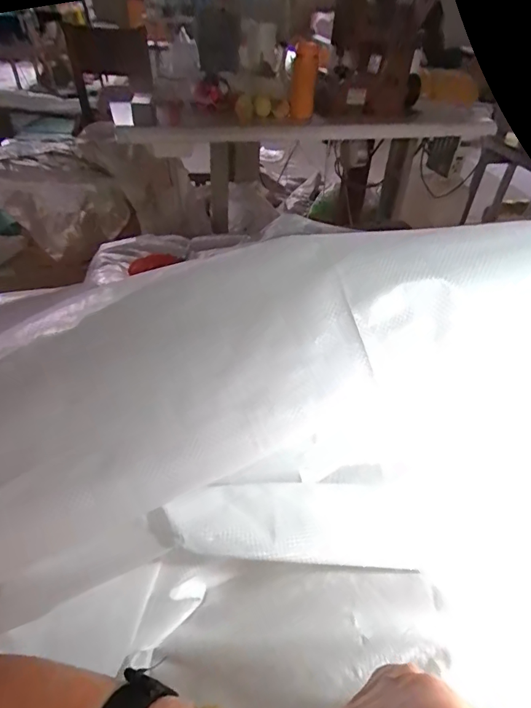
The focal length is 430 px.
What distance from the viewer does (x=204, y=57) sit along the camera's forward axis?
141.3 cm

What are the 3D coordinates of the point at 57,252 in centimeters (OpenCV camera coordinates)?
(-83.3, -40.8, 170.6)

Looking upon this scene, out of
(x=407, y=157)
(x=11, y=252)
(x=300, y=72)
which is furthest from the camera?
(x=11, y=252)

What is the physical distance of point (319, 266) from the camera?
0.931ft

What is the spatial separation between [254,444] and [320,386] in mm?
56

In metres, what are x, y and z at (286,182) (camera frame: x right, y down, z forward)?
(0.130, -1.052, 2.607)

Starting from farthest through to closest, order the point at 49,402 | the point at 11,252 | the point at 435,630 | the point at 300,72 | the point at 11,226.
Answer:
1. the point at 11,252
2. the point at 11,226
3. the point at 300,72
4. the point at 49,402
5. the point at 435,630

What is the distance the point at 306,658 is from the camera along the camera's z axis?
0.276 m

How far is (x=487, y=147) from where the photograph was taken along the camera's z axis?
169.7cm

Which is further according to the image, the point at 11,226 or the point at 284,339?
the point at 11,226

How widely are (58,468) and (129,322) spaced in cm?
10.2

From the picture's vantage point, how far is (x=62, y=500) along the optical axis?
0.858 feet

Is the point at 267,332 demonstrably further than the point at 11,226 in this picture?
No

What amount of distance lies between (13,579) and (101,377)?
0.442 ft

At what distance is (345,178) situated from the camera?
6.148 ft

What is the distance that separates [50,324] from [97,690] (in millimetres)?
225

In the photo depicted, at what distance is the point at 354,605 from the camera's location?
27.9cm

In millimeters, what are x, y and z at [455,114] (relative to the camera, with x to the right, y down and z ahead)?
(767, -970, 1722)

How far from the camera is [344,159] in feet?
5.669

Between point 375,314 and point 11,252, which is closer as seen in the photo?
point 375,314

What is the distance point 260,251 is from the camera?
11.69 inches

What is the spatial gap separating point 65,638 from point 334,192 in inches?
91.65

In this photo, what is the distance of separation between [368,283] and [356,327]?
3.0 cm
